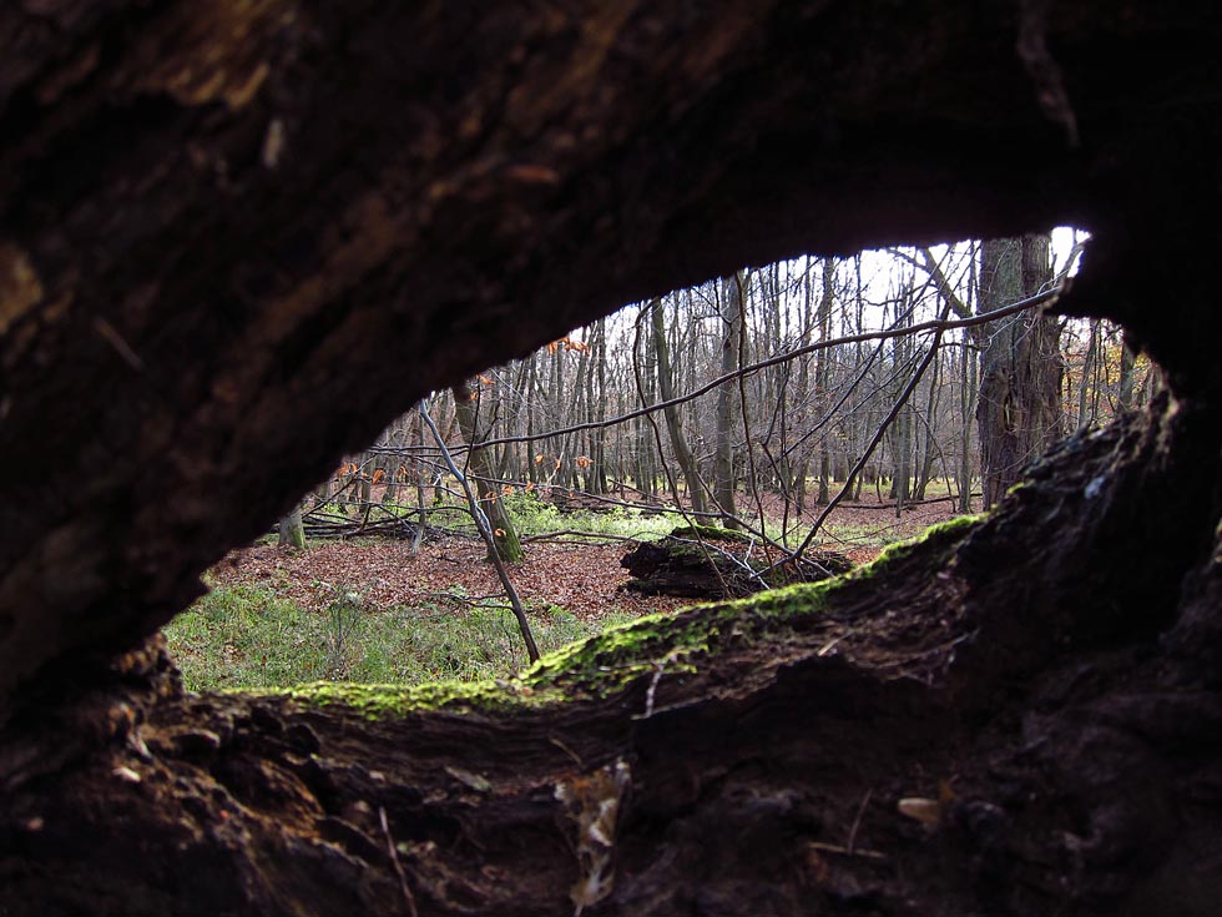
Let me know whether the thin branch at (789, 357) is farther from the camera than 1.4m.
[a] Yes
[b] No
a
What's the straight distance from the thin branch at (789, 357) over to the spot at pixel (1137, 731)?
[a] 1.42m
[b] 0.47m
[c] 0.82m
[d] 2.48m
a
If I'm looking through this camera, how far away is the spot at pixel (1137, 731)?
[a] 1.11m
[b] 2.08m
b
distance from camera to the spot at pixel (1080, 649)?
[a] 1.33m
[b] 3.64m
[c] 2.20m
c
